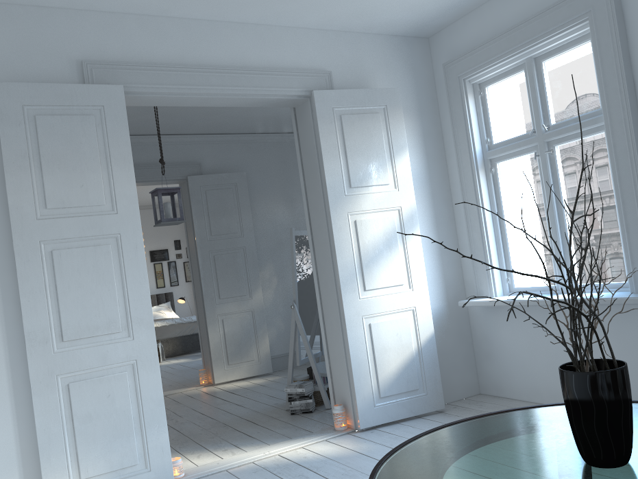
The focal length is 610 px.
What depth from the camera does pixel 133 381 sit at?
11.2ft

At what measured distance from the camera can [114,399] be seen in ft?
11.0

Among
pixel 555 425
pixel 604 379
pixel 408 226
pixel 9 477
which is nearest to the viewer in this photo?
pixel 604 379

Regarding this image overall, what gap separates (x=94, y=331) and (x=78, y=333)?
81mm

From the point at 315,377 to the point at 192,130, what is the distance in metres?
3.21

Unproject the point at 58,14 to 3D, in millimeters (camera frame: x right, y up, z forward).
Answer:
(-1485, 1280, 3500)

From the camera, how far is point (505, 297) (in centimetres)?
425

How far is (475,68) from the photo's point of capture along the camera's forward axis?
432 cm

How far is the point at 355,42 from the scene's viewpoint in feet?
14.7

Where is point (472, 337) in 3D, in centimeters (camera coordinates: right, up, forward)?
(119, -76, 470)

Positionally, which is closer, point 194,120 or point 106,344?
point 106,344

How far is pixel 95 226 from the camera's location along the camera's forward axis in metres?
3.40

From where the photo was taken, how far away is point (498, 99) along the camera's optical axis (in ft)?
14.3

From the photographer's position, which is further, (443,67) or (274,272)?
(274,272)

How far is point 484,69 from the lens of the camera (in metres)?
4.27

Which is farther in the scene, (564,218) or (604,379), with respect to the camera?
(564,218)

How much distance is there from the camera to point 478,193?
4.41 m

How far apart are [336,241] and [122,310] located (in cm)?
147

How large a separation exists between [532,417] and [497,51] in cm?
277

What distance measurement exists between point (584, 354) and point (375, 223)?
263 centimetres

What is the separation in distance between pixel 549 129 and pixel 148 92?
255 cm

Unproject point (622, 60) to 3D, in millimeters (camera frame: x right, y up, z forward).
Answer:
(1672, 987, 3340)

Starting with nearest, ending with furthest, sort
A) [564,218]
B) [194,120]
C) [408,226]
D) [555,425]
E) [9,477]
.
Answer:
[555,425] < [9,477] < [564,218] < [408,226] < [194,120]
